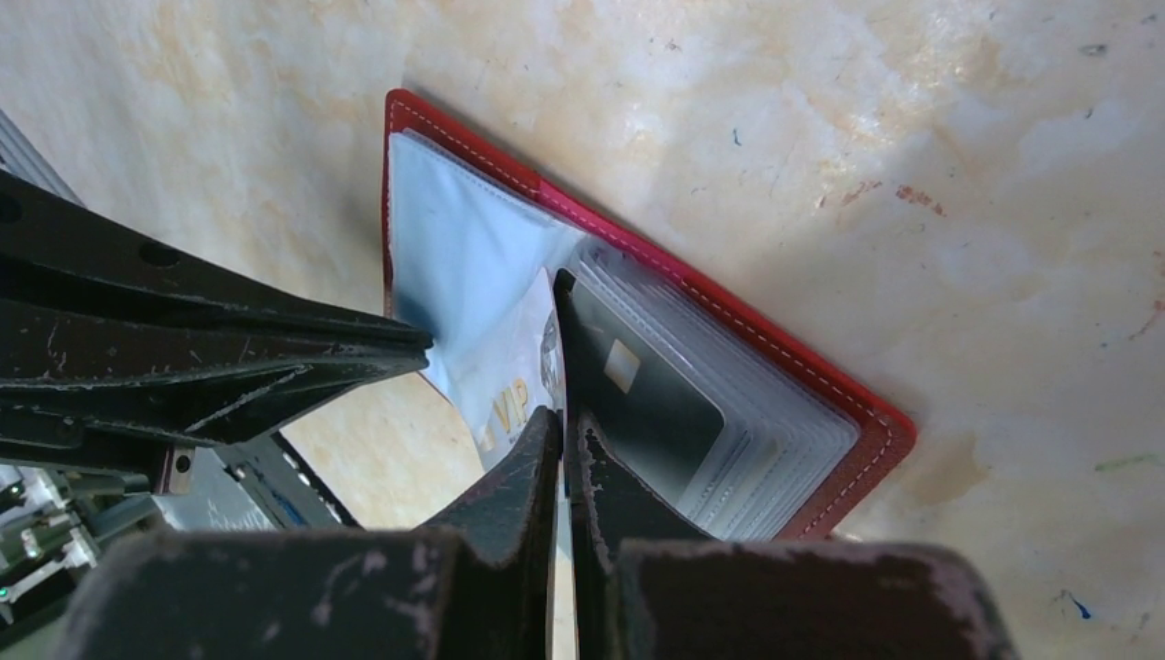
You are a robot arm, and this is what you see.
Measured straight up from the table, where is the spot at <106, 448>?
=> Its height is 0.093 metres.
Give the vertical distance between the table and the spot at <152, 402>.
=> It's 0.079 metres up.
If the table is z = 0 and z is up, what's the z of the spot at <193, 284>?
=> Its height is 0.063 metres.
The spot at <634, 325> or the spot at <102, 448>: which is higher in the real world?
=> It's the spot at <102, 448>.
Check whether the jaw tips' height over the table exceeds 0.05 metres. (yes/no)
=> no
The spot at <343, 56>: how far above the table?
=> It's 0.000 metres up.
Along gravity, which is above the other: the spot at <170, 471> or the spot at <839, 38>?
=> It's the spot at <170, 471>.
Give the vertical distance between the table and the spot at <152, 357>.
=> Its height is 0.080 metres.
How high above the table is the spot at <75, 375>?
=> It's 0.096 metres up.
